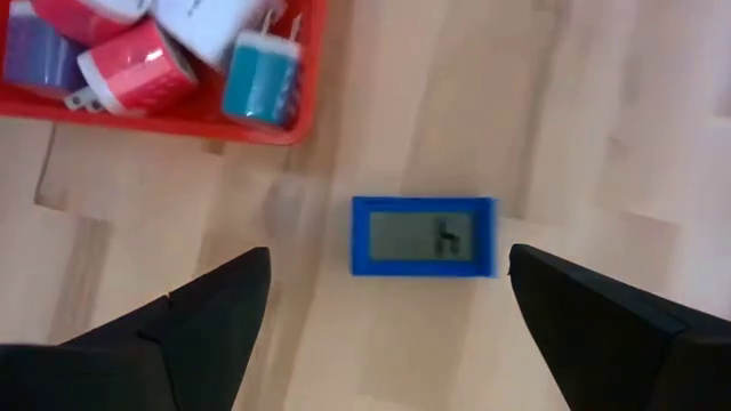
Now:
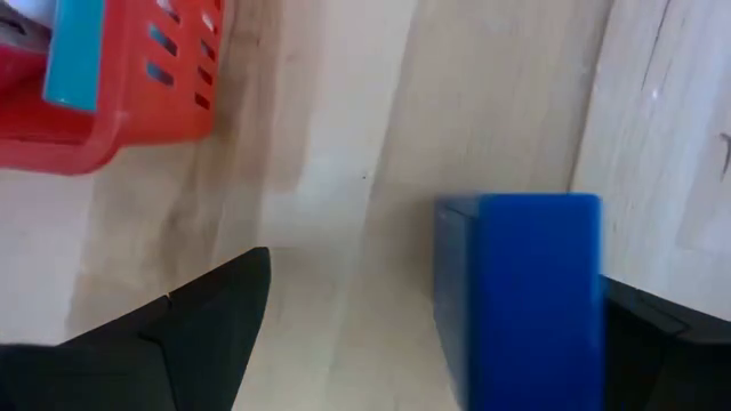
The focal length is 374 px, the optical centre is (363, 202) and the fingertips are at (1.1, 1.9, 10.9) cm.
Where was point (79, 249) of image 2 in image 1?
[207, 211]
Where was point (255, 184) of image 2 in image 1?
[328, 173]
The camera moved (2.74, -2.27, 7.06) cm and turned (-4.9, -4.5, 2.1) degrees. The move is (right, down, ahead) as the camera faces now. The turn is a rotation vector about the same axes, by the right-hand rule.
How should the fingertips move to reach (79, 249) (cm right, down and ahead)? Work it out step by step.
Same point in image 1: (207, 211)
Lens distortion: small
With the camera's turn undone = (207, 211) rotated by (4.9, 4.5, -2.1) degrees = (240, 184)
Disparity in x = 240 - 79 = 161 px
Pixels from centre = 240 - 363 = -123 px
Depth = (focal length * move right - pixels from centre * move ahead) / disparity = (374 * 2.74 - (-123) * 7.06) / 161 = (1024.76 - (-868.38)) / 161 = 1893.14 / 161 = 11.8 cm
Right of the camera = (x - centre x) * depth / focal length = (79 - 363) * 11.8 / 374 = -9.0 cm
Down from the camera = (y - centre y) * depth / focal length = (249 - 202) * 11.8 / 374 = 1.5 cm
Offset = (right, down, depth) - fingertips = (-9.0, 1.5, 11.8) - (1.1, 1.9, 10.9) = (-10.1, -0.4, 0.9) cm
Would closing now pinch that exact spot? no
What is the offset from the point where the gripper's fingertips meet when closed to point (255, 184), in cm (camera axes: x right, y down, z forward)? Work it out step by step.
Same point in image 1: (328, 173)
Lens distortion: small
With the camera's turn undone = (328, 173) rotated by (4.9, 4.5, -2.1) degrees = (356, 141)
Disparity in x = 356 - 255 = 101 px
Pixels from centre = 356 - 363 = -7 px
Depth = (focal length * move right - pixels from centre * move ahead) / disparity = (374 * 2.74 - (-7) * 7.06) / 101 = (1024.76 - (-49.42)) / 101 = 1074.18 / 101 = 10.6 cm
Right of the camera = (x - centre x) * depth / focal length = (255 - 363) * 10.6 / 374 = -3.1 cm
Down from the camera = (y - centre y) * depth / focal length = (184 - 202) * 10.6 / 374 = -0.5 cm
Offset = (right, down, depth) - fingertips = (-3.1, -0.5, 10.6) - (1.1, 1.9, 10.9) = (-4.2, -2.4, -0.3) cm
Would closing now pinch that exact spot? no
